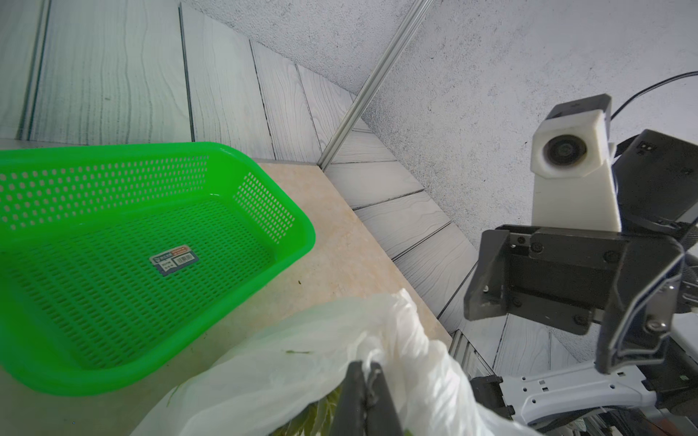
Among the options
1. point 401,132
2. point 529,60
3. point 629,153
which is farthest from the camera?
point 401,132

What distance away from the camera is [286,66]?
56.5 cm

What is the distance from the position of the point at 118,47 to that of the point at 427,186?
0.709m

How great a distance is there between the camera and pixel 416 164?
76.8cm

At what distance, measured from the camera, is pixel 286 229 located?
18.91 inches

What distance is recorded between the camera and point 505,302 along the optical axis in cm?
18.9

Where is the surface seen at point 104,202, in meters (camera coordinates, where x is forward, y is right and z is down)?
(0.333, -0.345, -0.037)

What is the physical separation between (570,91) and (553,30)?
0.134 m

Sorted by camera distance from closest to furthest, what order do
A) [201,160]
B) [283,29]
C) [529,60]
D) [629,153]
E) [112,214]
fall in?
1. [629,153]
2. [112,214]
3. [201,160]
4. [283,29]
5. [529,60]

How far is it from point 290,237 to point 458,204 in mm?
506

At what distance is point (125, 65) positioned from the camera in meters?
0.376

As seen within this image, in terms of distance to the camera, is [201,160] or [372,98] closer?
[201,160]

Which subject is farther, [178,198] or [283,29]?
[283,29]

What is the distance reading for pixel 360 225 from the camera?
797 millimetres

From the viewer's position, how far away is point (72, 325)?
0.868ft

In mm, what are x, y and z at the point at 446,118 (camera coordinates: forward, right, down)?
(699, 257, -301)

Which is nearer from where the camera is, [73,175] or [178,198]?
[73,175]

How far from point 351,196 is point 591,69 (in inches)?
26.29

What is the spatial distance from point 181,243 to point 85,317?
0.138 m

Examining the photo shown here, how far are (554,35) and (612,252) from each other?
65.5cm

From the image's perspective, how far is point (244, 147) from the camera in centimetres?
63.1

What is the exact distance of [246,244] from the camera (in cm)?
46.3

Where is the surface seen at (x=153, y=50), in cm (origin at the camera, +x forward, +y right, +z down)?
(38.8, -32.4, -26.9)
